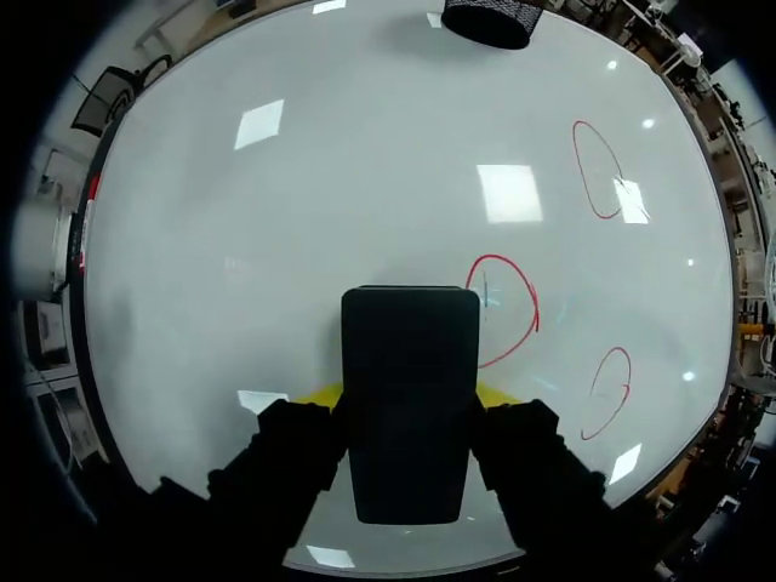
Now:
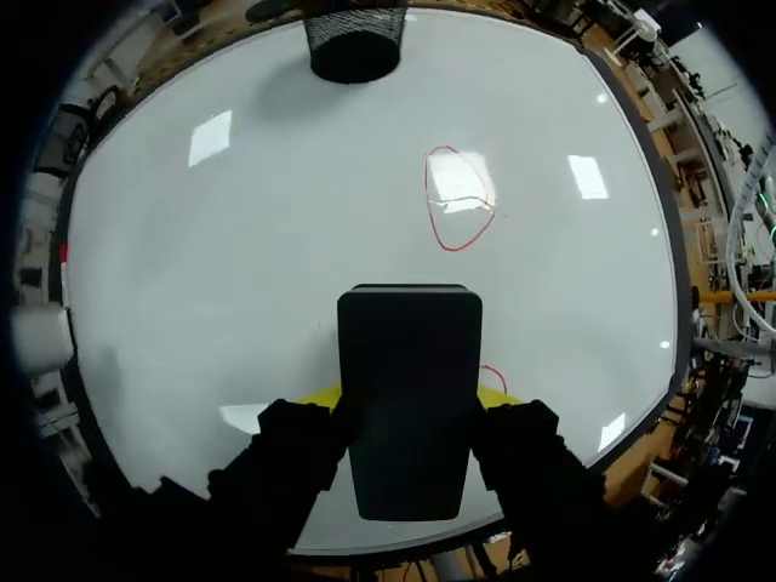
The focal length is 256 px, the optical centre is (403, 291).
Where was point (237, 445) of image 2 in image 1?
hidden
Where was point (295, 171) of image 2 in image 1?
[440, 97]
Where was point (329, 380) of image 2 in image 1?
hidden
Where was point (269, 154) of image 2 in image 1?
[404, 76]
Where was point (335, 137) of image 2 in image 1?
[481, 79]
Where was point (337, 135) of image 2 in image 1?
[483, 78]
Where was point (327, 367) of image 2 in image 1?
hidden
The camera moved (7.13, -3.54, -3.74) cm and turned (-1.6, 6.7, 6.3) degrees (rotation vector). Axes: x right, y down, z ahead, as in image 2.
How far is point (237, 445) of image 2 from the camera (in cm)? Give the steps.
Same point in image 1: hidden, so can't triangulate
Depth by eye ≈ 14.8 cm
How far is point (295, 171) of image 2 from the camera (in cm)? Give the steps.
Same point in image 1: (440, 97)
Lens distortion: too large to triangulate
Depth by eye ≈ 15.4 cm
